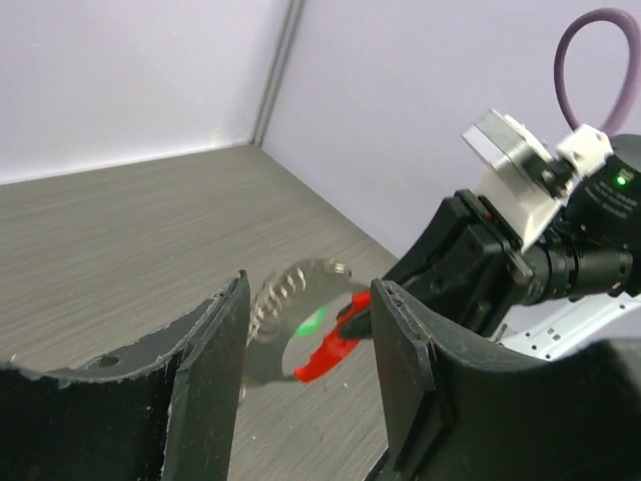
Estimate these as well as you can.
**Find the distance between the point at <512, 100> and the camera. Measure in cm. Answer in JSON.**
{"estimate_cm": 69.0}

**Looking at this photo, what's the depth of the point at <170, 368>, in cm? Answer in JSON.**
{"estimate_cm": 7.1}

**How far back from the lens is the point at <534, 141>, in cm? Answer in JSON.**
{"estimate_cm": 20.2}

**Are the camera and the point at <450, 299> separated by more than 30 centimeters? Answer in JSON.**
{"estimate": false}

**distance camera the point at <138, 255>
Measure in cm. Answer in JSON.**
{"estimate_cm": 62.0}

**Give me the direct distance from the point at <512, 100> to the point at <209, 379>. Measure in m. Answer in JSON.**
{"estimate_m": 0.753}

